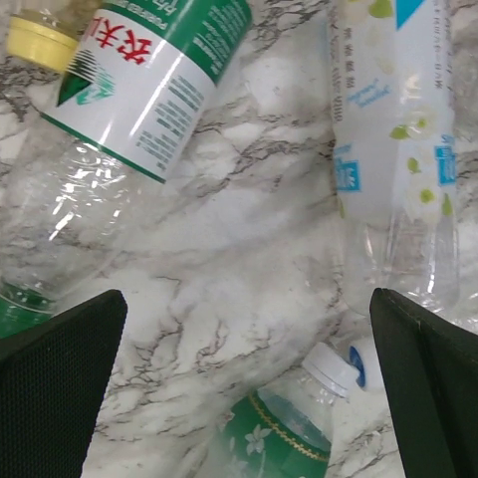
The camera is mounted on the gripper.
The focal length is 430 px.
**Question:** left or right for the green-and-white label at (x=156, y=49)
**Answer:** left

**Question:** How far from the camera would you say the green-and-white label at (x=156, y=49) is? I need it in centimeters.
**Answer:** about 17.9 cm

